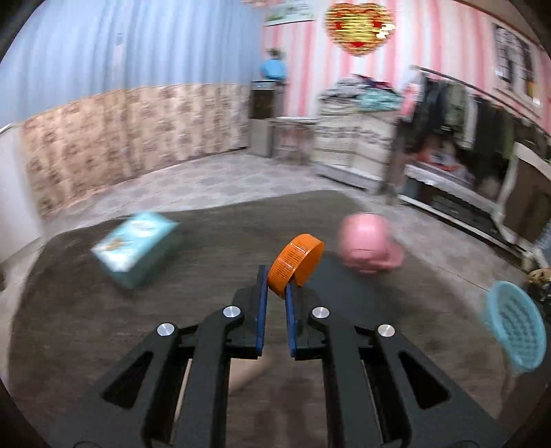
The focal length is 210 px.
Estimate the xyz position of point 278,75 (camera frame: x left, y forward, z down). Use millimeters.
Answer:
(-35, 2254, -1819)

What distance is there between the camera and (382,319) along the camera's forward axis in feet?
0.675

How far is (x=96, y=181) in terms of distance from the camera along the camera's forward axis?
5.001 feet

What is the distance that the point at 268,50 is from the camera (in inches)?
85.78

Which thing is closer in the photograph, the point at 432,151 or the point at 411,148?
the point at 411,148

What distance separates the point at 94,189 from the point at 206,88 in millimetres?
1695

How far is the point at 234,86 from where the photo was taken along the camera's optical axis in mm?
2346

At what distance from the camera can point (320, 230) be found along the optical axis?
14.41 inches

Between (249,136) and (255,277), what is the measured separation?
2761 mm

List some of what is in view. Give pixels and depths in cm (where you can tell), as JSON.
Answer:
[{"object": "red heart ornament", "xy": [359, 28]}, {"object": "orange lid", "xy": [295, 263], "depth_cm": 10.2}, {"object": "teal box", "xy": [136, 248], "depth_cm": 22.9}]

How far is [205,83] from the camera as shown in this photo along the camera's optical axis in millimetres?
2042

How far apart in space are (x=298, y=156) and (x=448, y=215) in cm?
187.4

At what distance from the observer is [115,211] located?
1311mm

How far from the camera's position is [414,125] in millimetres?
1353

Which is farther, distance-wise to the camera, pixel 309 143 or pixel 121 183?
pixel 309 143

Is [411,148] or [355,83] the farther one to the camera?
[355,83]

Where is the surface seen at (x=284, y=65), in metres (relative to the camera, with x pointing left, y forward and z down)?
(-0.128, 2.298, -2.054)

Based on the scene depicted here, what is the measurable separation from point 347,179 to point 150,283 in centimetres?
201.1
